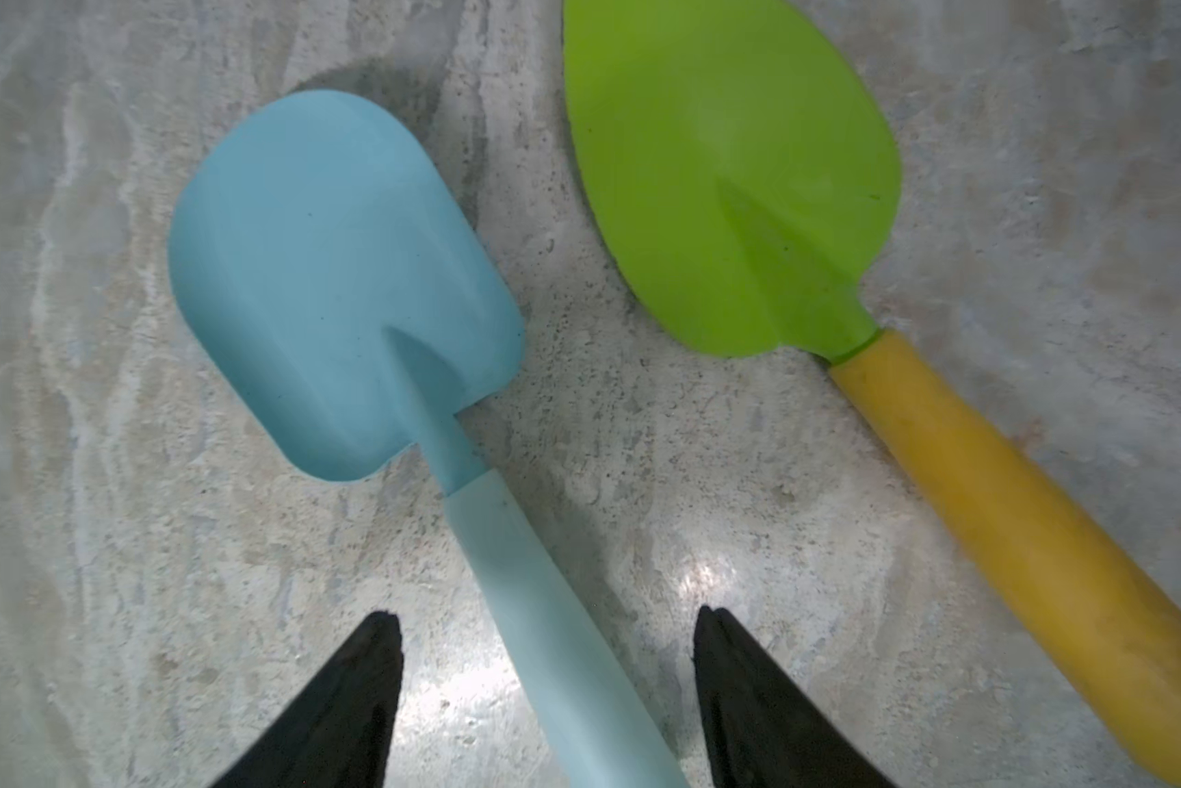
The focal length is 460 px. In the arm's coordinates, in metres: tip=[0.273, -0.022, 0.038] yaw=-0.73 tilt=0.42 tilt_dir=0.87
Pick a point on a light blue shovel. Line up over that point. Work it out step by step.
Light blue shovel: pixel (345, 301)
Going straight down, the gripper lands at: (537, 601)
Error right in the image ≈ -0.051 m
Error up in the image ≈ 0.067 m
Image right, in the arm's axes = (cos(yaw), sin(yaw)) = (cos(-0.73), sin(-0.73)) = (0.745, -0.667)
Image up, in the arm's axes = (-sin(yaw), cos(yaw)) = (0.667, 0.745)
Move = error right * image right + error up * image up = -0.051 * (0.745, -0.667) + 0.067 * (0.667, 0.745) = (0.007, 0.084) m
New position = tip + move = (0.273, -0.022) + (0.007, 0.084) = (0.280, 0.062) m
Length of the move = sqrt(0.007^2 + 0.084^2) = 0.084 m
Lined up already (within 0.02 m)? 0.084 >= 0.02, so no
